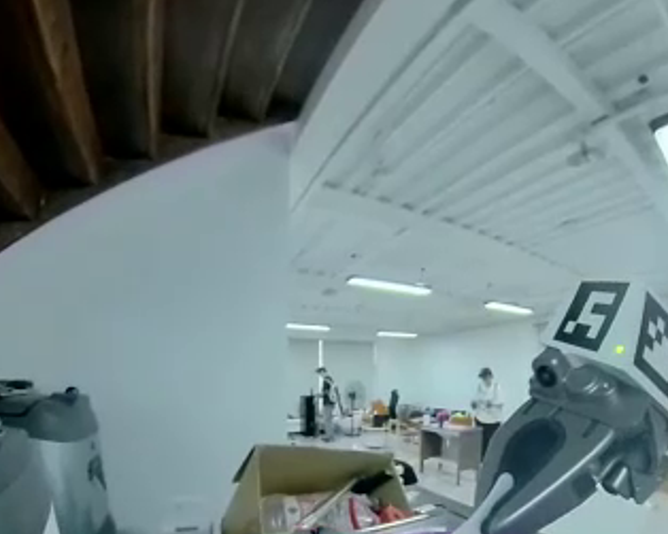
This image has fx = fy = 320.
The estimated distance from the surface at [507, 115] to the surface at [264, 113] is 1.35 m.
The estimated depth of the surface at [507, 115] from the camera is 1.82 m.
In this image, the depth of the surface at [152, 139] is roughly 1.22 m.
